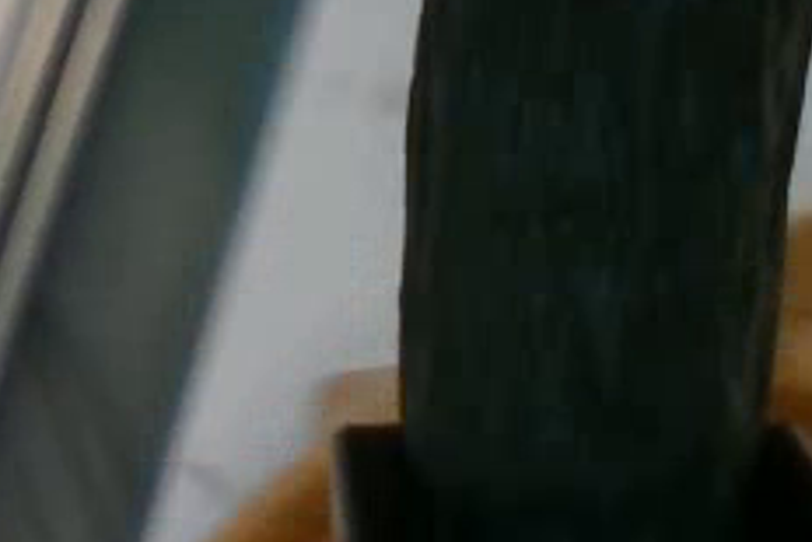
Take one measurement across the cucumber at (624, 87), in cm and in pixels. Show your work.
Physical span: about 2.9 cm
Endpoints: (414, 61), (799, 110)
Span in pixels = sqrt((799 - 414)^2 + (110 - 61)^2) = 388 px
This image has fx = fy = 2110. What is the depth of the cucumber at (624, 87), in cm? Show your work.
Depth = focal length * physical span / span in pixels = 2110 * 2.9 / 388 = 15.8 cm
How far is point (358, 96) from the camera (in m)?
0.668
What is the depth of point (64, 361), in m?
0.819
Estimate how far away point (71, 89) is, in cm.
77.1
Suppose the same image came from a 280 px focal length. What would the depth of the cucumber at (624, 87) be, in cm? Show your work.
Depth = focal length * physical span / span in pixels = 280 * 2.9 / 388 = 2.1 cm
